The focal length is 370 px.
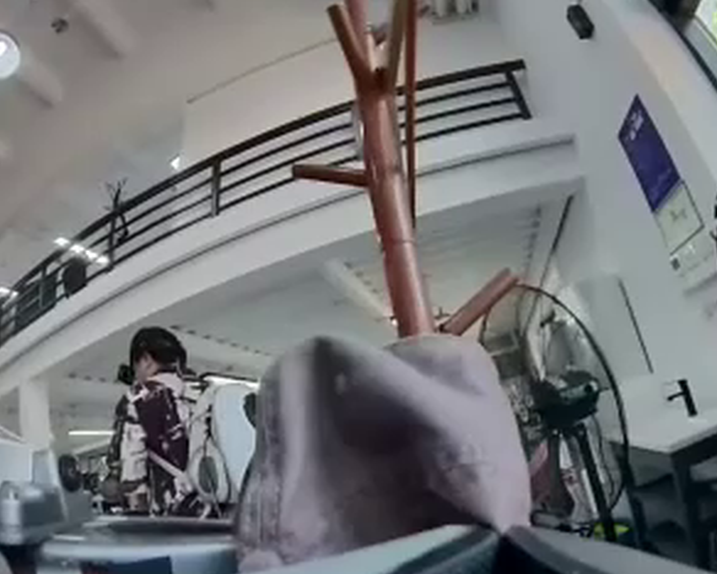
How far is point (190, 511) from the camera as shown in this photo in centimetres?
105.2

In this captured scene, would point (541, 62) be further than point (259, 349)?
No

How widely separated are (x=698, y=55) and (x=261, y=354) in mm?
4942

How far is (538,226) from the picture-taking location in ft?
10.146

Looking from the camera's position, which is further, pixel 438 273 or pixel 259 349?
pixel 259 349

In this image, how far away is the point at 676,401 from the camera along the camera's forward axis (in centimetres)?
118.2

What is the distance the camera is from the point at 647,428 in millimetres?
1185

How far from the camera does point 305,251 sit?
2506mm

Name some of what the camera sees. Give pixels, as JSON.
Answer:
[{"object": "cap", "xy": [376, 442]}]

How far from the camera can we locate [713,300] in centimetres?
94.1

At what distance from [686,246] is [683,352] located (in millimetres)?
520

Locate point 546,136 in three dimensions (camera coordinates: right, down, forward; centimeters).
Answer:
(110.7, -100.7, 210.4)

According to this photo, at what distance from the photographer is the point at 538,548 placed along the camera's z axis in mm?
78

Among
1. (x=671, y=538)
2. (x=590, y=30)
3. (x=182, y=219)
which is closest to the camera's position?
(x=671, y=538)

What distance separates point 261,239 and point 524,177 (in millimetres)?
1753

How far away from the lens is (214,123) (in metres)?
3.761

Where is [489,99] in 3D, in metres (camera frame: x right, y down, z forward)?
(0.911, -1.492, 2.672)

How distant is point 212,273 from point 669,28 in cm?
296.3
